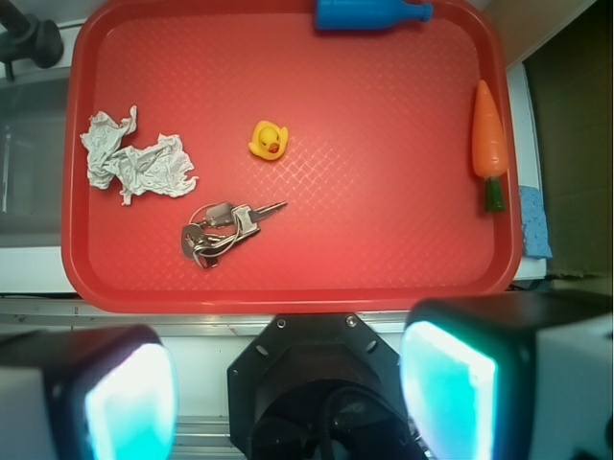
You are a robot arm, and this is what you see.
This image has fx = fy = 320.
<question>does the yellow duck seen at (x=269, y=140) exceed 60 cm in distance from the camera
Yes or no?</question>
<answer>no</answer>
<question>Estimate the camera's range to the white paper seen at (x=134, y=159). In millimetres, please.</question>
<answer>260 mm</answer>
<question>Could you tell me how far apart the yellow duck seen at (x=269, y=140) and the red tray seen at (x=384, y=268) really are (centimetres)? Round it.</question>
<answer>15 cm</answer>
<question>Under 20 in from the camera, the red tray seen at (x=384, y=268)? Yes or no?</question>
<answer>yes</answer>
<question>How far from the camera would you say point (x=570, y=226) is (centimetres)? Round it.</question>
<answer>29 cm</answer>
